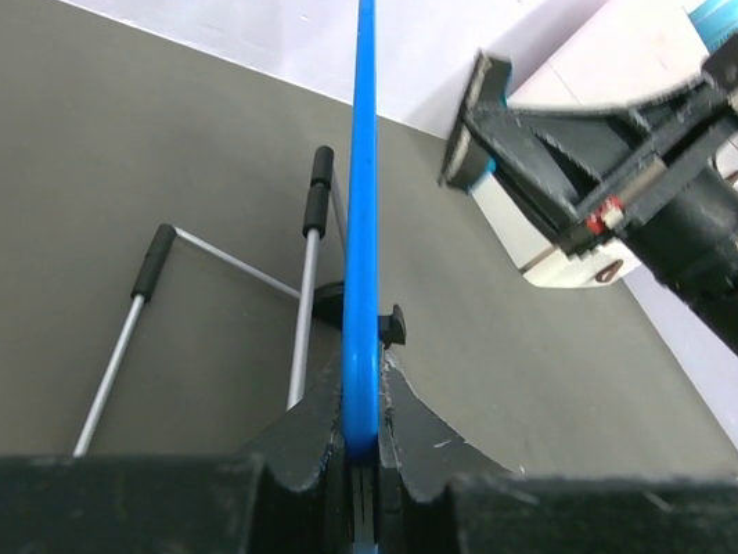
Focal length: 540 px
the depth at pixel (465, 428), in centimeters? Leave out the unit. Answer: 39.6
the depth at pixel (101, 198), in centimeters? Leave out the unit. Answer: 30.5
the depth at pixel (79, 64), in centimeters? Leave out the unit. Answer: 35.7
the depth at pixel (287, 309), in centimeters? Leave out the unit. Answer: 34.9
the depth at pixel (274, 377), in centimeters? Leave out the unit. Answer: 31.1
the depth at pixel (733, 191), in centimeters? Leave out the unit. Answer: 27.3
